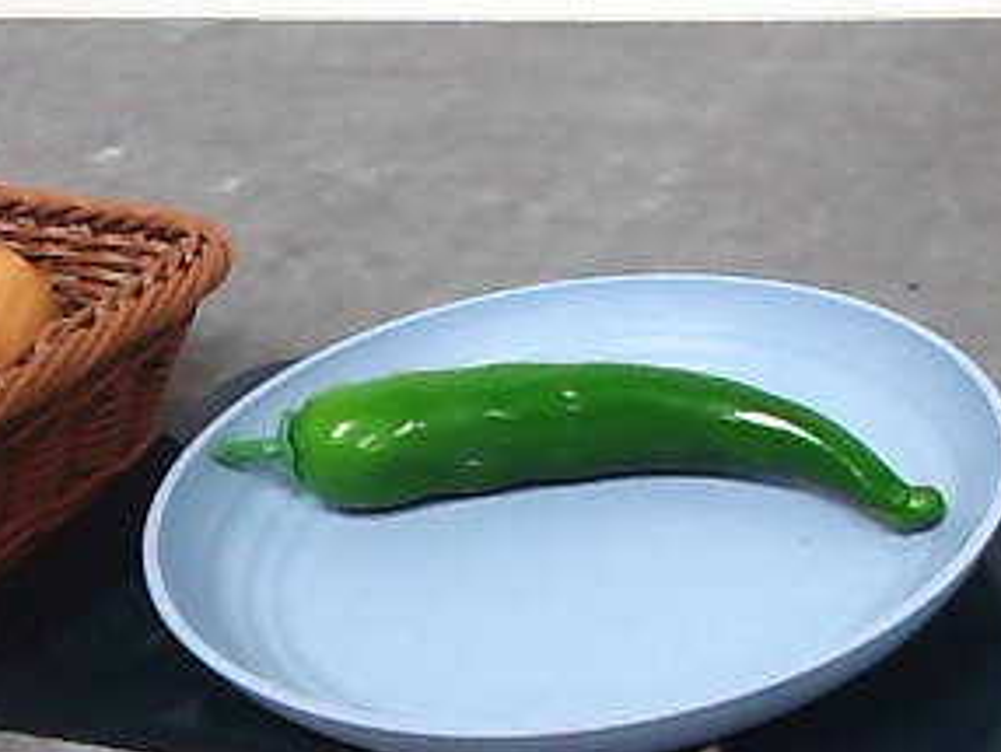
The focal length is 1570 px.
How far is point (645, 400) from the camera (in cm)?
38.8
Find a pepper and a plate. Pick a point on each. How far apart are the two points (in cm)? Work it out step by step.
Pepper: pixel (586, 428), depth ≈ 38.9 cm
Plate: pixel (586, 617), depth ≈ 35.5 cm
Difference across the image ≈ 4.5 cm
Depth difference = 38.9 − 35.5 = 3.4 cm
Distance = √(difference across the image² + depth difference²) = √(4.5² + 3.4²) = 5.6 cm
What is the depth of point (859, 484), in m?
0.365
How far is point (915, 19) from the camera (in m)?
0.726
